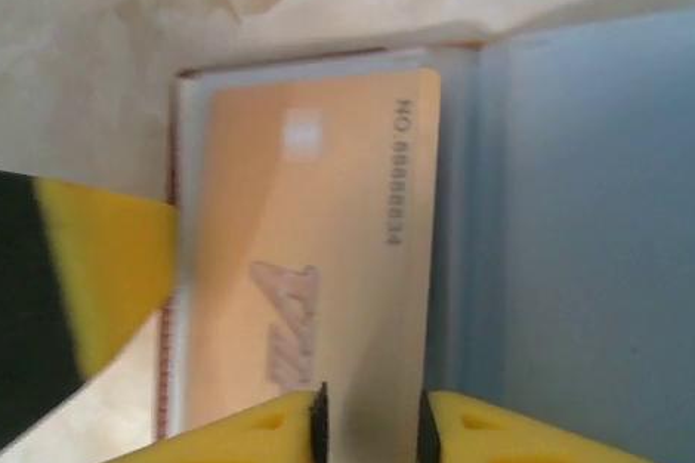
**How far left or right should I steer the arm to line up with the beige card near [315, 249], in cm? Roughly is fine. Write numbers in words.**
left one centimetre

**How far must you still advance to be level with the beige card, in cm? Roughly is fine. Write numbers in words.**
three centimetres

